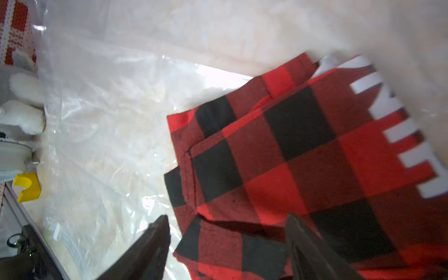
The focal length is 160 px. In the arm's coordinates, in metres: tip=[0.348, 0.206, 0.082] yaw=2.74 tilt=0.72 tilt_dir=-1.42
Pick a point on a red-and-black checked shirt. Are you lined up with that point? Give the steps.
Red-and-black checked shirt: pixel (316, 148)
Going straight down, the gripper lands at: (250, 204)
Error right in the picture ≈ 0.055 m
Error up in the picture ≈ 0.049 m
Picture right, in the arm's axes = (cos(yaw), sin(yaw)) = (cos(2.74), sin(2.74)) = (-0.920, 0.391)
Picture up, in the arm's axes = (-sin(yaw), cos(yaw)) = (-0.391, -0.920)
Move = error right · picture right + error up · picture up = 0.055 · (-0.920, 0.391) + 0.049 · (-0.391, -0.920) = (-0.070, -0.024) m
Target = tip + move = (0.348, 0.206) + (-0.070, -0.024) = (0.278, 0.182) m
Length of the move = √((-0.070)² + (-0.024)²) = 0.074 m
Lined up (within 0.02 m)? 0.074 ≥ 0.02, so no
